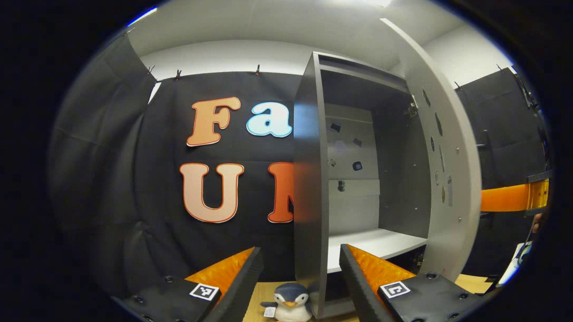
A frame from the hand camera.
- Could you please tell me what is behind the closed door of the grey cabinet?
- The grey cabinet's door is actually open, not closed.
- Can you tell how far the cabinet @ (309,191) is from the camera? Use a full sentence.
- The distance between the lens and the cabinet @ (309,191) is 39.8 centimetres.
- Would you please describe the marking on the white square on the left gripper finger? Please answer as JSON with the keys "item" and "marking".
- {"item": "white square on the left gripper finger", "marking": "black and white fiducial-style pattern"}
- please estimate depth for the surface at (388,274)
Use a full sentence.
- The estimated depth of the surface at (388,274) from the camera is 7.3 centimetres.
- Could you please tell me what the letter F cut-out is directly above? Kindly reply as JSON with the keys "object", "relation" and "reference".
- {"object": "letter F cut-out", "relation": "above", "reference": "letter U cut-out"}
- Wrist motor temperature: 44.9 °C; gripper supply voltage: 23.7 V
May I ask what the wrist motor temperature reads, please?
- It reads 44.9 °C.
